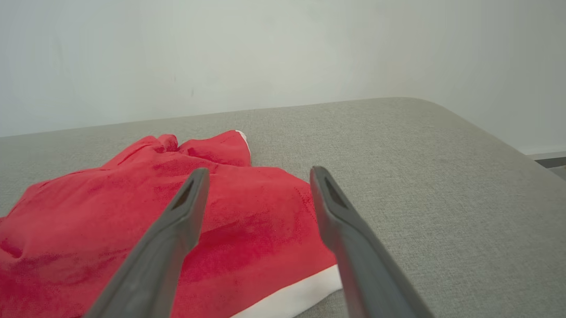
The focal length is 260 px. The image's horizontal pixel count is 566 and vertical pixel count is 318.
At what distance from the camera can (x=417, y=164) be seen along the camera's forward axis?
0.292 metres

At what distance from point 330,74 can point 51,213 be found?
0.585m

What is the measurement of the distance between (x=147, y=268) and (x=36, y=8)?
2.399 ft

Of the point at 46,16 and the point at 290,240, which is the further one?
the point at 46,16

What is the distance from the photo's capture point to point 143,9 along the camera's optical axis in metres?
0.518

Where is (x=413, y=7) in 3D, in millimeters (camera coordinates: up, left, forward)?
(331, -284, 568)

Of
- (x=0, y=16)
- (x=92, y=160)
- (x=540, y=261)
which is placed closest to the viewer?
(x=540, y=261)

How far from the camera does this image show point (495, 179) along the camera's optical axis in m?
0.270

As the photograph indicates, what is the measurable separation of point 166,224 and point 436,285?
18.9cm

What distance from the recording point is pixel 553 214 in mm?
227

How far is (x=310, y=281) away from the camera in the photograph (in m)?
0.179

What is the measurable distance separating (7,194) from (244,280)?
1.014ft

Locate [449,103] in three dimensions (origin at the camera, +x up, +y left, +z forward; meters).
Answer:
(0.147, -0.438, 0.685)

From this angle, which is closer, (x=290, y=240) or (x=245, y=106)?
(x=290, y=240)

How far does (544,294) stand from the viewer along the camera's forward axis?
169mm

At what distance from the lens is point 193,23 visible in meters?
0.541

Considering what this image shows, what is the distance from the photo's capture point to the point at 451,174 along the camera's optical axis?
0.277 metres

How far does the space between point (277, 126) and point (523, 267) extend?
304 mm

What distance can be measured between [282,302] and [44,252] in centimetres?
17.1

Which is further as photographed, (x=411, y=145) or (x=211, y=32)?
(x=211, y=32)

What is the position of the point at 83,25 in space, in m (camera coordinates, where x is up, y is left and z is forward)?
(0.289, 0.427, 0.518)

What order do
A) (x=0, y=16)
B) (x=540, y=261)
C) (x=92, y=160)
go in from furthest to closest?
(x=0, y=16)
(x=92, y=160)
(x=540, y=261)

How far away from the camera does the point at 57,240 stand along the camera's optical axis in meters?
0.167
